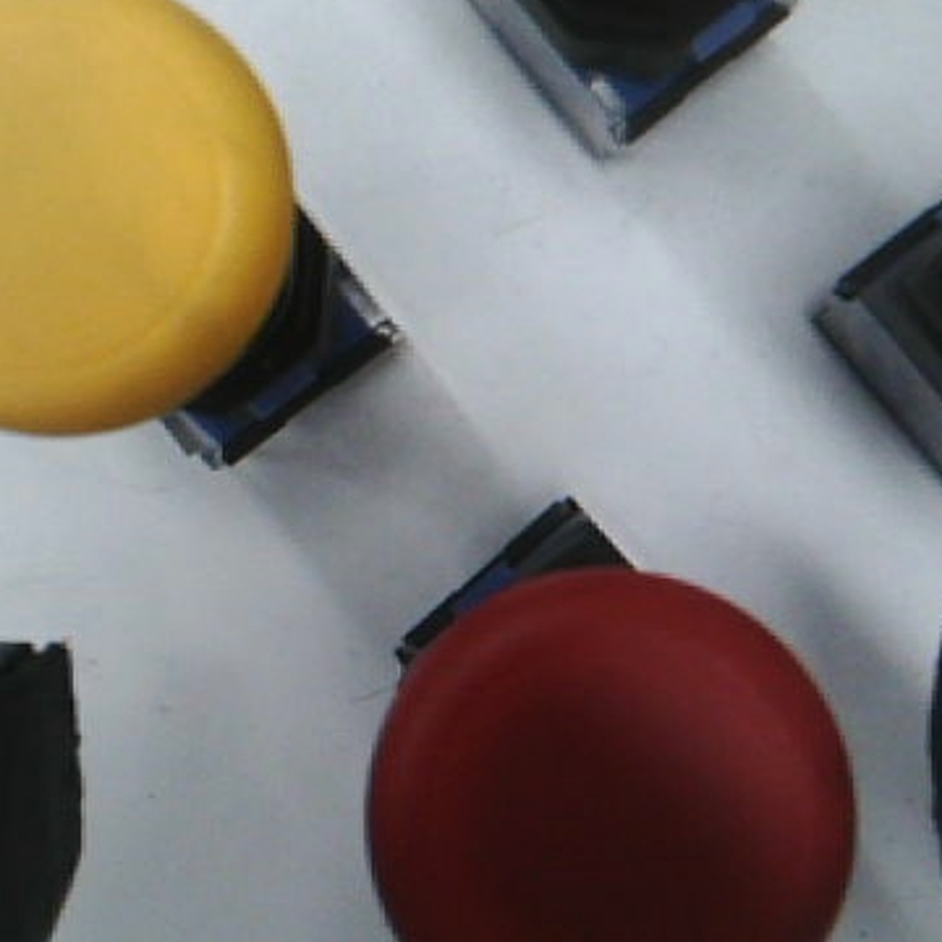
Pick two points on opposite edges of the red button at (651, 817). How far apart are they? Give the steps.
Real span ≈ 3.7 cm
Opposite edges: (370, 817), (851, 817)
Span in the image = 851 - 370 = 481 px
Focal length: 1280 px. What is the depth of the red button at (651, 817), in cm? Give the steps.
Distance from the camera = focal length · real span / span in the image = 1280 · 3.7 / 481 = 9.8 cm
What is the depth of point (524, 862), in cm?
9.8
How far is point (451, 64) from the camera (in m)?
0.175
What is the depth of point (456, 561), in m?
0.173
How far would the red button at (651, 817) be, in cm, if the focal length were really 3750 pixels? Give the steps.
Distance from the camera = focal length · real span / span in the image = 3750 · 3.7 / 481 = 28.8 cm
